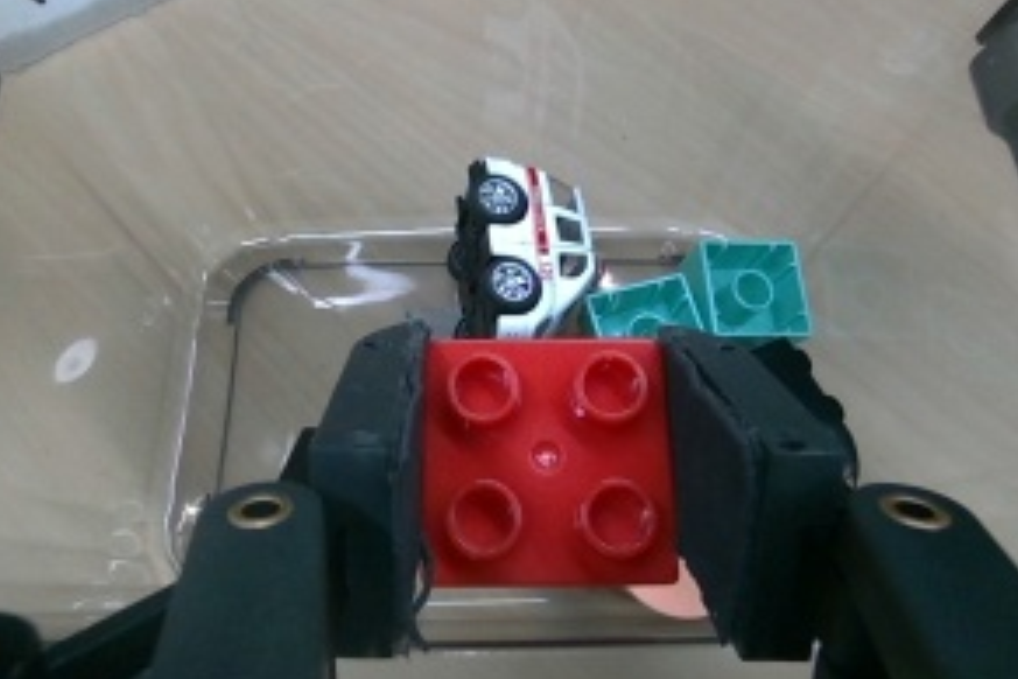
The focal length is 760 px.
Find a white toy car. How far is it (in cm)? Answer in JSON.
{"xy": [522, 260], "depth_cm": 21.4}
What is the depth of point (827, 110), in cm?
29.4
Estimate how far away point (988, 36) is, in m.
0.161
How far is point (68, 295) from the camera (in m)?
0.263
